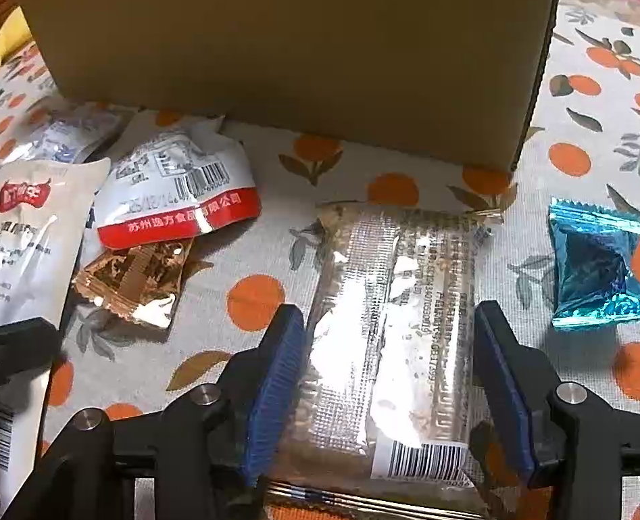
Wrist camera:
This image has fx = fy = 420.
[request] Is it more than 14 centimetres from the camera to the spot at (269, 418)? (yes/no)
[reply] no
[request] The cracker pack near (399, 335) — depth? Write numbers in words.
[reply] ten centimetres
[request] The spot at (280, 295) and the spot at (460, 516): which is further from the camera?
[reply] the spot at (280, 295)
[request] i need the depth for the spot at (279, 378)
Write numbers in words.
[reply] nine centimetres
